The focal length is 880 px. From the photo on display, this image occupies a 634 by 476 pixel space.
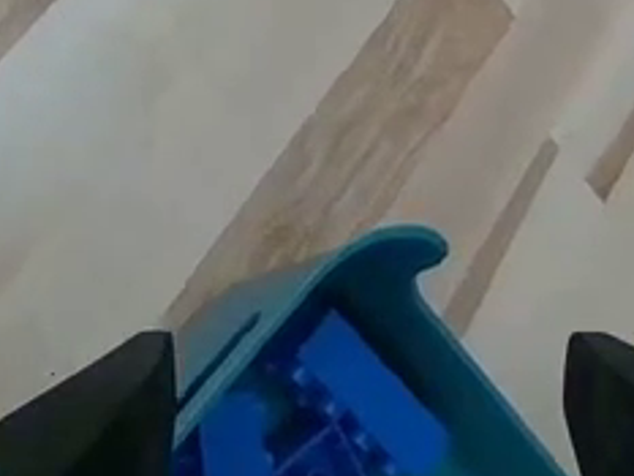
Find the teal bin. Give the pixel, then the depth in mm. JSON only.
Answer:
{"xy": [417, 259], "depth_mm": 240}

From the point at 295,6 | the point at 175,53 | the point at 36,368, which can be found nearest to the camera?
the point at 36,368

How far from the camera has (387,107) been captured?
1.070 ft

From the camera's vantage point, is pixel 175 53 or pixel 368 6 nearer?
pixel 175 53

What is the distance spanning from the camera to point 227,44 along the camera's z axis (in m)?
0.291

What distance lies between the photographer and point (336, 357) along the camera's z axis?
0.268 meters

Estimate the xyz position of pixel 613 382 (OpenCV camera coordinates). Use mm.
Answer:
(30, 15, 91)

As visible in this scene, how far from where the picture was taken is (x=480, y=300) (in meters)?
0.349

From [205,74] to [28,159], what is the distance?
65mm

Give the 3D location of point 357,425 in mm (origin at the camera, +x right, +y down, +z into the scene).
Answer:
(12, 58, 274)

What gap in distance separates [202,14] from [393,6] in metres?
0.079

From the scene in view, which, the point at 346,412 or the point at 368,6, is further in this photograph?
the point at 368,6

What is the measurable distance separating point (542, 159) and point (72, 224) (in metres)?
0.201

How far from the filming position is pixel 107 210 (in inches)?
10.54

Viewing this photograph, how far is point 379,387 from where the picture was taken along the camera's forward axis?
27.6 cm

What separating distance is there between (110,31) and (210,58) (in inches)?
1.37

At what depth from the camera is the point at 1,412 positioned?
24.9 cm

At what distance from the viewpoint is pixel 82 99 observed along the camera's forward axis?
264 millimetres
